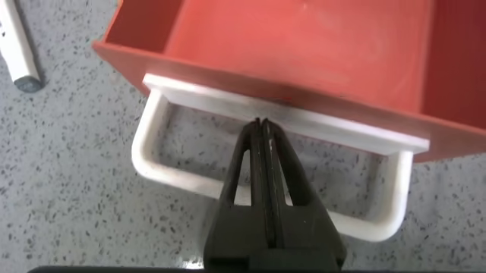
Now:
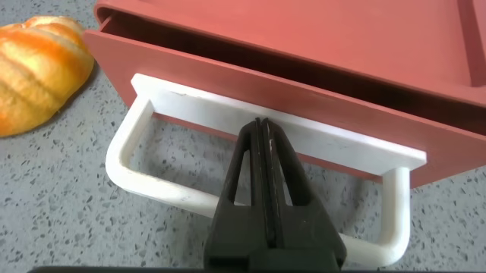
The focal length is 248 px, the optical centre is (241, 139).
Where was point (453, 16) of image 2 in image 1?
out of view
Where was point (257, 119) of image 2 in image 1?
on the gripper
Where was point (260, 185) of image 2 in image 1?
on the gripper
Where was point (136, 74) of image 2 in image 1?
moved
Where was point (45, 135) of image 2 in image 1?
out of view
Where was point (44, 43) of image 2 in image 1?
out of view
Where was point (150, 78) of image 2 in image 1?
moved
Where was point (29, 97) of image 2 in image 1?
out of view
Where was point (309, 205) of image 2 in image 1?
on the gripper
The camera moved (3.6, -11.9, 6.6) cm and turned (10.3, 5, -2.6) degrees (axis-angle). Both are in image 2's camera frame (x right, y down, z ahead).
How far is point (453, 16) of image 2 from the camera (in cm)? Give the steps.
Same point in image 1: out of view, so can't triangulate
Estimated depth ~ 13.8 cm
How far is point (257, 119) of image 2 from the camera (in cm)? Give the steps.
Same point in image 1: it moves with the camera, so can't triangulate
Estimated depth ~ 11.9 cm
